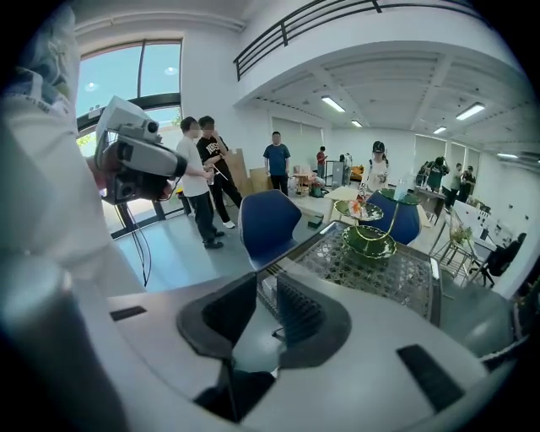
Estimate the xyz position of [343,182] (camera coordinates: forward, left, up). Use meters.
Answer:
(4.251, -2.779, 1.103)

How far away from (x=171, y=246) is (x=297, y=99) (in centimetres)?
464.0

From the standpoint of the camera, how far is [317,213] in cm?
255.6

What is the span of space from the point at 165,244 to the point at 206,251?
0.855 metres

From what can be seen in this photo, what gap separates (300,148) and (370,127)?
3.560 m

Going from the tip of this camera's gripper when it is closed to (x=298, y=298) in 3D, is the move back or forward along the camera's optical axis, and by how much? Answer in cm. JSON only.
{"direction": "back", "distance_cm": 4.6}

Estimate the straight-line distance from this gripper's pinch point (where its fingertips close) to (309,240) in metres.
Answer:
0.538

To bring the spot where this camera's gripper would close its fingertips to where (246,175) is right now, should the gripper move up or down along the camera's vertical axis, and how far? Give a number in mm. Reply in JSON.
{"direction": "up", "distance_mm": 996}

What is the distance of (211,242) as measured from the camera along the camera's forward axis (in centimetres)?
158.7

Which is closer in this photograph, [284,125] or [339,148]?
[284,125]

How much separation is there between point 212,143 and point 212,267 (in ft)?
5.226

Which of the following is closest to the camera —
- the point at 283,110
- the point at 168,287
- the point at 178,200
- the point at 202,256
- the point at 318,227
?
the point at 168,287

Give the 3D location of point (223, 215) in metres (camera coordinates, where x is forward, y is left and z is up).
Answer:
(2.034, 0.752, -0.052)

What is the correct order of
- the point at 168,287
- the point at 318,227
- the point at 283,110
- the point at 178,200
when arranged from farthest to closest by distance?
the point at 283,110, the point at 178,200, the point at 318,227, the point at 168,287

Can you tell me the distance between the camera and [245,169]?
3048 millimetres

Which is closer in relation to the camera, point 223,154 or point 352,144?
point 223,154

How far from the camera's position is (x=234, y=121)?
2.713 m

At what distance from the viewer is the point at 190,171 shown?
111.5 centimetres

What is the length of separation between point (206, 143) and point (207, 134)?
0.118m

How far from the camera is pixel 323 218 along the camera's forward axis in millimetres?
2581

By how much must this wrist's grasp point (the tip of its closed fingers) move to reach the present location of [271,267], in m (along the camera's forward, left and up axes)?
(0.363, -0.017, -0.158)

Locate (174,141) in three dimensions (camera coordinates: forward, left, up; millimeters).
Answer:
(2311, 2178, 1642)

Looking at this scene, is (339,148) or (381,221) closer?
(381,221)

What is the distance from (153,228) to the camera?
88.23 inches

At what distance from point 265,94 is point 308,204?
123.58 inches

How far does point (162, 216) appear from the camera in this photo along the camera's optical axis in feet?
8.127

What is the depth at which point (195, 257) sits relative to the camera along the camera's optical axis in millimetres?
1465
